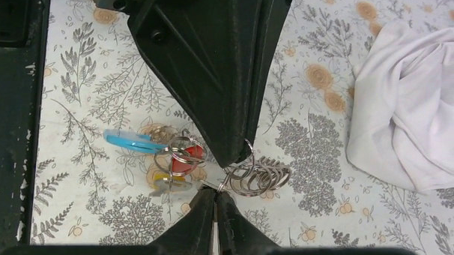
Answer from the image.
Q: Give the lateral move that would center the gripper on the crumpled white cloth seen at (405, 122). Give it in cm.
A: About 24 cm right, I think.
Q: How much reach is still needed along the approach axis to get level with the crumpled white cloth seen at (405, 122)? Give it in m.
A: 0.19 m from the fingertips.
